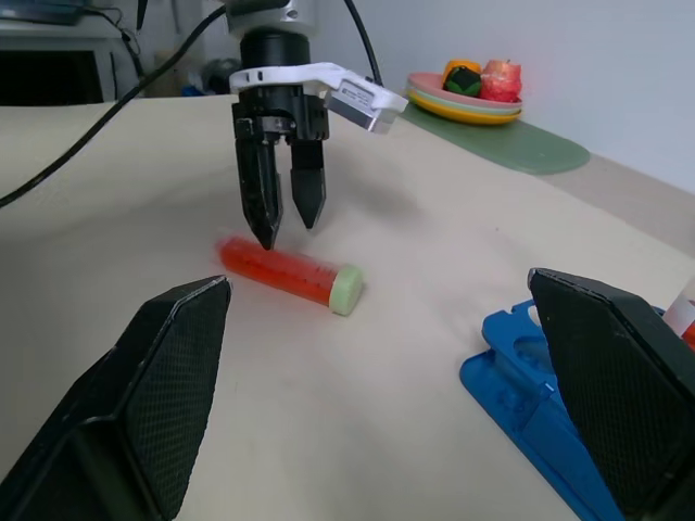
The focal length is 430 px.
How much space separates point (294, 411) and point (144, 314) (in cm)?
17.4

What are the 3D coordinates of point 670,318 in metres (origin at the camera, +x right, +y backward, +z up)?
(0.166, -0.215, -0.029)

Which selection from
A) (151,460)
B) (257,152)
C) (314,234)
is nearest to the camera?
(151,460)

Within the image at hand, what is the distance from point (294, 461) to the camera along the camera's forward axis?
0.684 ft

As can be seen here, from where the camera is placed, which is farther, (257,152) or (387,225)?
(387,225)

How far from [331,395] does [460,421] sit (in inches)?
2.91

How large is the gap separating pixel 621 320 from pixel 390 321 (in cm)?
22.9

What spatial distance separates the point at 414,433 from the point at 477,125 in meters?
0.59

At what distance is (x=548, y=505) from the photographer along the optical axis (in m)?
0.21

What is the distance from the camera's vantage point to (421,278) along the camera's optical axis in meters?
0.34

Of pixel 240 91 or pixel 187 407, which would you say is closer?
pixel 187 407

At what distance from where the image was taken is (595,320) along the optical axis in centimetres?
7.4

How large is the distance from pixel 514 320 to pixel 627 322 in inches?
7.39

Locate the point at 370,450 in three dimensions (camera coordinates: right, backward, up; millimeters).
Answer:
(15, -219, -97)

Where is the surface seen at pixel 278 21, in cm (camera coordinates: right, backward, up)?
(-3.8, -25.8, 14.5)

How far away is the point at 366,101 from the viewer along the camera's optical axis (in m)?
0.26

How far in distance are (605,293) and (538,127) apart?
758mm

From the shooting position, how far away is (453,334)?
0.29 metres

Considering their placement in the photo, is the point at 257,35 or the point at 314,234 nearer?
the point at 257,35

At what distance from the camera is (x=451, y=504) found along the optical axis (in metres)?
0.20

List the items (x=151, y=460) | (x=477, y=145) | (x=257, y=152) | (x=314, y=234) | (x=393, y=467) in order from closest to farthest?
(x=151, y=460) < (x=393, y=467) < (x=257, y=152) < (x=314, y=234) < (x=477, y=145)

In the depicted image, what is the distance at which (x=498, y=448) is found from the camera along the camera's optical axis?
9.04 inches

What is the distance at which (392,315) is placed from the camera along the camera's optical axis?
0.987ft
